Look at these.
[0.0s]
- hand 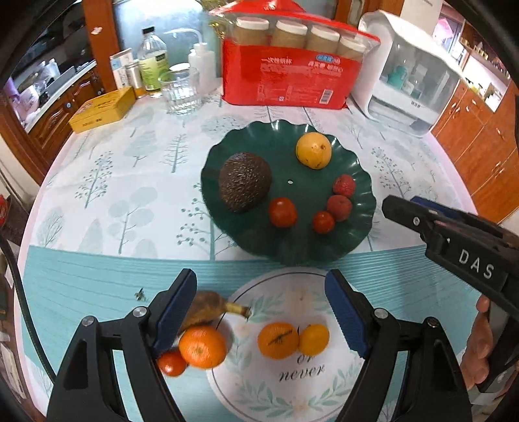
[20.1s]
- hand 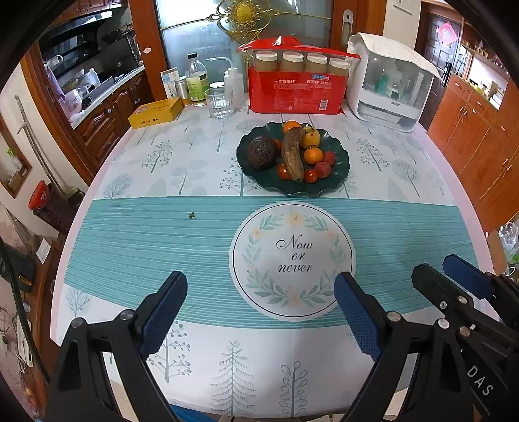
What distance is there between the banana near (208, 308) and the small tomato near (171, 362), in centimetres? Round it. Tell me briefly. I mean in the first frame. Around 7 centimeters.
